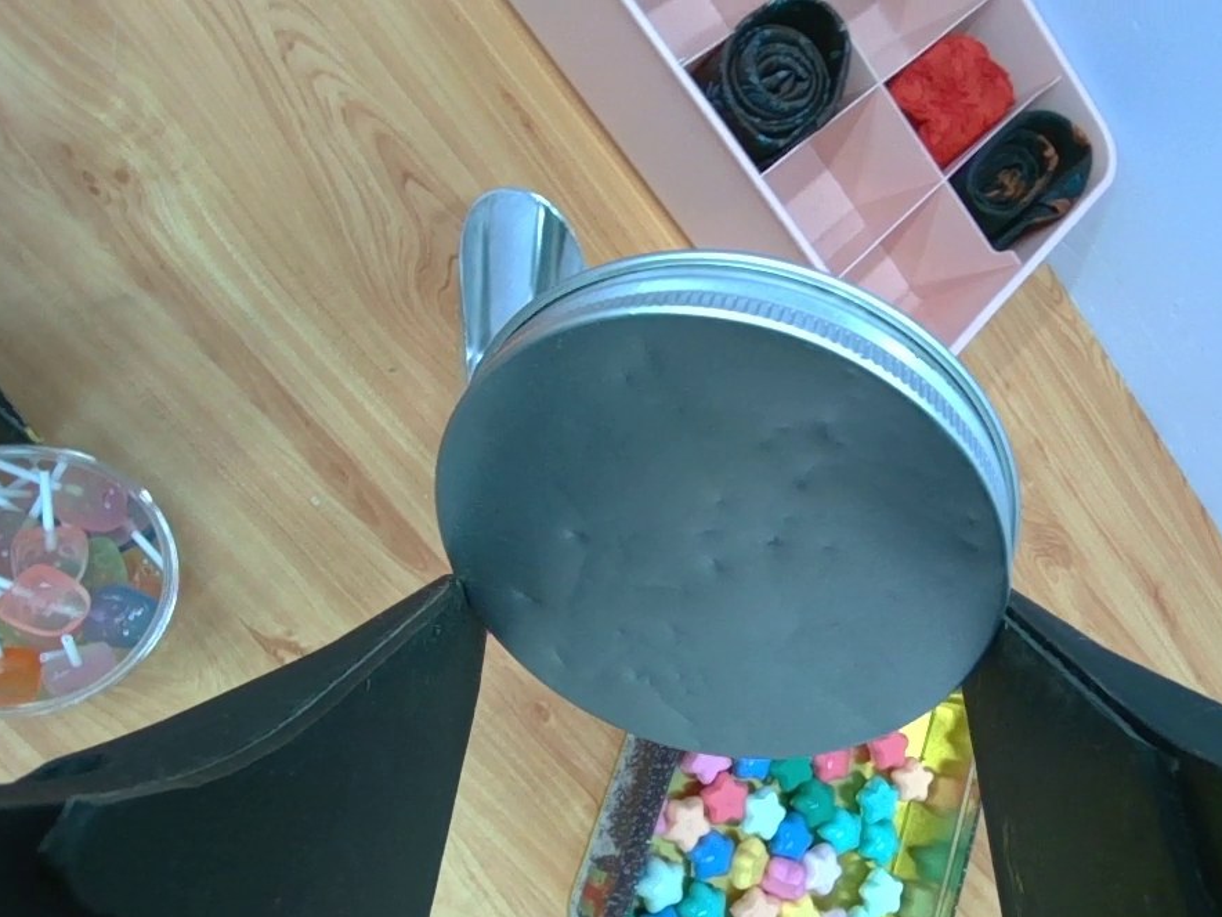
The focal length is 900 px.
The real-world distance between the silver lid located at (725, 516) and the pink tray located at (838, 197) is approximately 431 millimeters.
